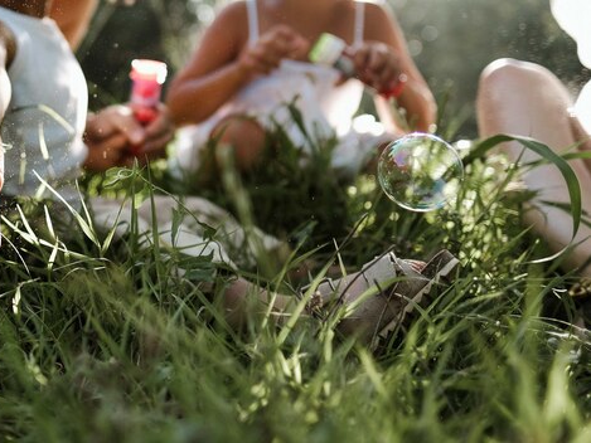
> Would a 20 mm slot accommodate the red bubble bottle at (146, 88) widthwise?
no
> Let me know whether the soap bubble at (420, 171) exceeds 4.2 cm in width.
yes
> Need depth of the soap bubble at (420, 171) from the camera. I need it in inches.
54.7 in or so.
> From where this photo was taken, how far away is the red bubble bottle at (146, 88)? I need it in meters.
1.954 m or so.
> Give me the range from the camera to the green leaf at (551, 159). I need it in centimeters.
Looks like 129.6 cm.
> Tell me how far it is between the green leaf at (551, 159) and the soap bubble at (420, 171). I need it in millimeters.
Just about 132 mm.
